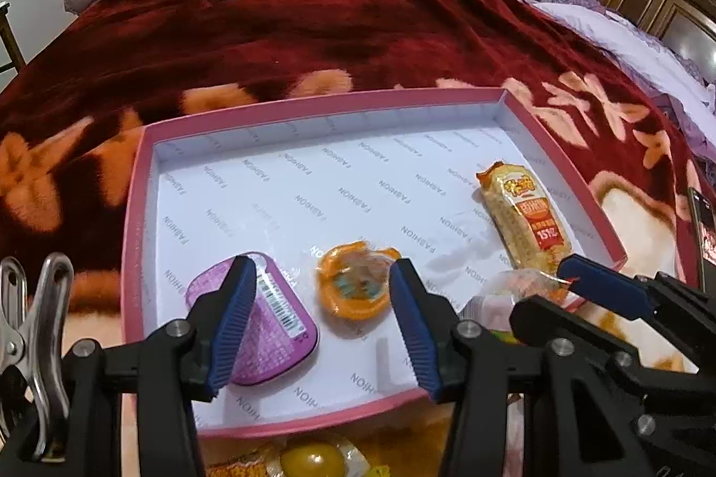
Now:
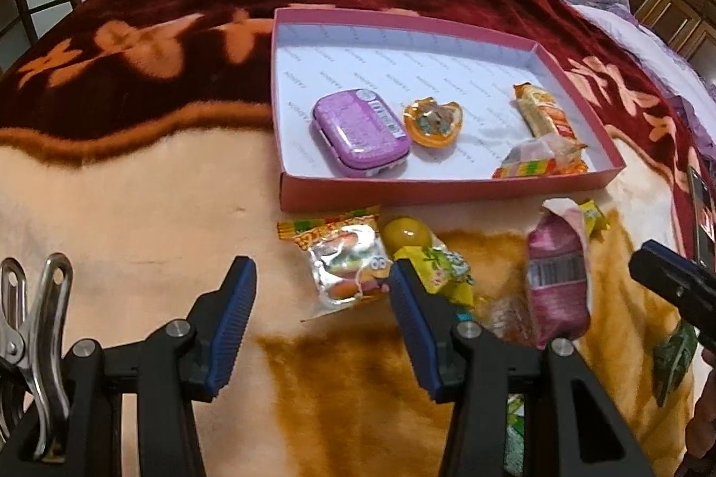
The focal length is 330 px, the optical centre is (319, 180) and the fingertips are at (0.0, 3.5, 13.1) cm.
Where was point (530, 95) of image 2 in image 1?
[499, 188]
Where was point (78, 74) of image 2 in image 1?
out of view
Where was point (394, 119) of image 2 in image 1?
[291, 303]
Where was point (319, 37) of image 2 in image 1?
[209, 149]
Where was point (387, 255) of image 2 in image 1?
out of view
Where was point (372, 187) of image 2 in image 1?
[252, 434]
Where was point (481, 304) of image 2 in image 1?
out of view
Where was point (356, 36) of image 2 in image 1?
[256, 137]
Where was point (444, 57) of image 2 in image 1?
[382, 140]
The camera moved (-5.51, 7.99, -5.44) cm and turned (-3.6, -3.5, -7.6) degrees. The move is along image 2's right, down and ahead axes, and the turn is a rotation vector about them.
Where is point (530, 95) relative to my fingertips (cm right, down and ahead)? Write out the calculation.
Match in image 1: (499, 188)
Lens distortion: too large to triangulate
Depth by eye ≈ 22.8 cm
Right of the camera ≈ 17.5 cm
Down from the camera ≈ -7.1 cm
Offset = (right, down, depth) - fingertips = (17.5, -7.1, 22.8) - (0.0, 3.5, 13.1) = (17.5, -10.6, 9.7) cm
Is that point where the fingertips would close? no
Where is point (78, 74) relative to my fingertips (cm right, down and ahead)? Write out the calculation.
Match in image 1: out of view, so can't triangulate
Depth by eye ≈ 21.5 cm
Right of the camera ≈ -20.5 cm
Down from the camera ≈ -9.0 cm
Offset = (right, down, depth) - fingertips = (-20.5, -9.0, 21.5) - (0.0, 3.5, 13.1) = (-20.5, -12.5, 8.4) cm
Is that point where the fingertips would close? no
